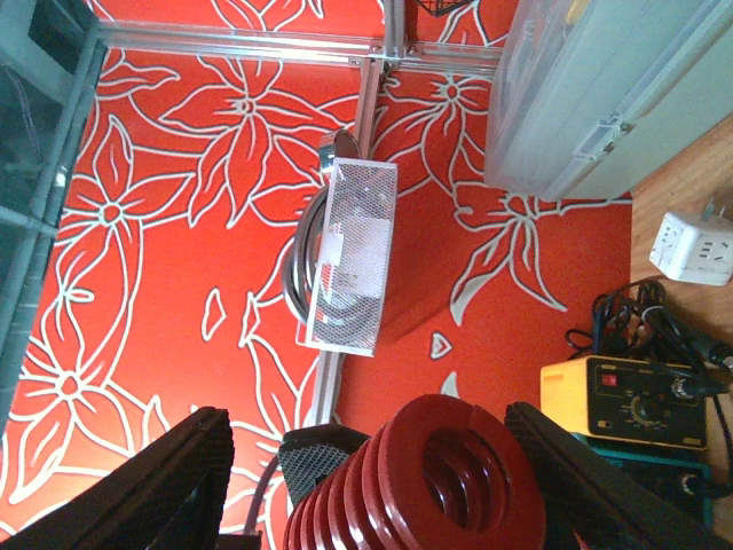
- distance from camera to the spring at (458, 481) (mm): 77
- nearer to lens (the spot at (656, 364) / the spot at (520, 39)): spot at (656, 364)
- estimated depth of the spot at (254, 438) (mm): 666
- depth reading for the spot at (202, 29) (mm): 789
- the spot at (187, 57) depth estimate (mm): 813
